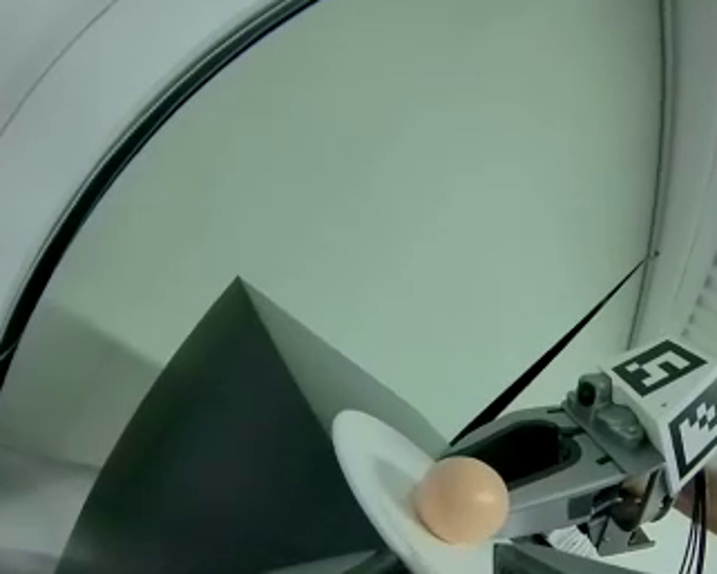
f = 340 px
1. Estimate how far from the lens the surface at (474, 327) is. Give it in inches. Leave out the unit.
43.2
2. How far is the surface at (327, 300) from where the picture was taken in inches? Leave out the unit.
30.4
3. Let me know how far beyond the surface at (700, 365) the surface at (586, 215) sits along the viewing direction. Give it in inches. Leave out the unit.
38.3
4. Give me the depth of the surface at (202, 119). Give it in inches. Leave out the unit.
20.2
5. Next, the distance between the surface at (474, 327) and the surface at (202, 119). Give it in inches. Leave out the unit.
36.9
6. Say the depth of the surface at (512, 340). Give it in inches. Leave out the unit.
50.2
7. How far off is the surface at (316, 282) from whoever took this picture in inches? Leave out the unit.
29.0
